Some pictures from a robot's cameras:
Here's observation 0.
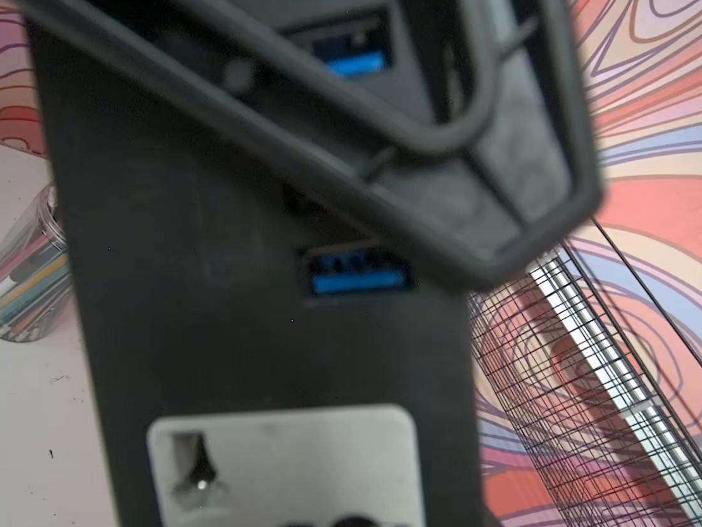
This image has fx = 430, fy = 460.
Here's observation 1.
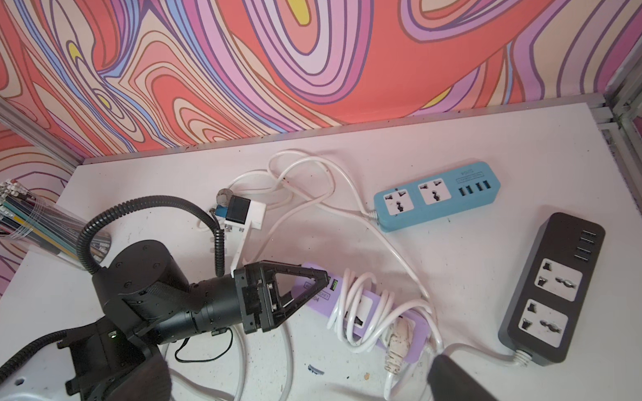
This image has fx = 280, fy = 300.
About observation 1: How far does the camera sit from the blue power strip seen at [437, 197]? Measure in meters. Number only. 0.406
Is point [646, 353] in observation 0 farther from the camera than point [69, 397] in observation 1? Yes.
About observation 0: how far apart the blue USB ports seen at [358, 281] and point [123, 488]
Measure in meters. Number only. 0.039
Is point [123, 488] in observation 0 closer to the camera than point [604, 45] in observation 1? Yes.
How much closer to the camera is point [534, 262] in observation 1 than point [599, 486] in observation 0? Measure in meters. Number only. 0.094
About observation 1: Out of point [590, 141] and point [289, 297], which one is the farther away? point [590, 141]
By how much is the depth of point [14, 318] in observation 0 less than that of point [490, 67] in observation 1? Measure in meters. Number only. 0.080
